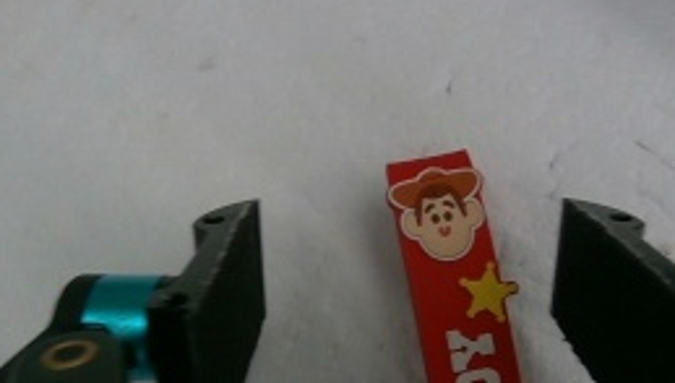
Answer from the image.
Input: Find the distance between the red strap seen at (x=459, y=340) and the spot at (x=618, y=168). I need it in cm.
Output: 5.5
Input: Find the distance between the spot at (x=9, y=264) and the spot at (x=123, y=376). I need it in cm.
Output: 7.3
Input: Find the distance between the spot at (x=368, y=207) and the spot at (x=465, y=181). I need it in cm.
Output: 2.3
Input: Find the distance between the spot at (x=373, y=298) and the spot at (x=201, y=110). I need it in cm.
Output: 5.7
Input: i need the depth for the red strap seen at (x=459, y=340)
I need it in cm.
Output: 9.6
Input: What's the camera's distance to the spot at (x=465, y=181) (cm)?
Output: 10.4
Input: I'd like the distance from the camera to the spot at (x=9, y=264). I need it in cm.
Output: 11.8
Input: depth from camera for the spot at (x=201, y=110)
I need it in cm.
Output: 12.8
